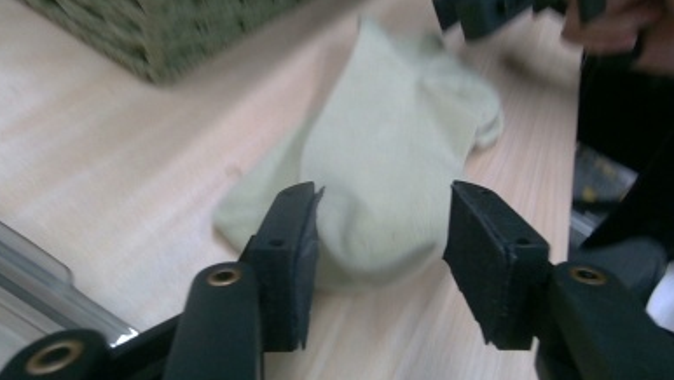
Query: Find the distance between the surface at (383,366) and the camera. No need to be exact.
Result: ~13 cm
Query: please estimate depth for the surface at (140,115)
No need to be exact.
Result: ~15 cm
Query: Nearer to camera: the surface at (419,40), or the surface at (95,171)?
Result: the surface at (95,171)
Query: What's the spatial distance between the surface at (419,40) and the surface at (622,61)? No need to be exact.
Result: ~13 cm
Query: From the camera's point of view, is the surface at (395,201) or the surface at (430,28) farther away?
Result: the surface at (430,28)
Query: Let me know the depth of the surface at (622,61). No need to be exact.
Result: ~24 cm
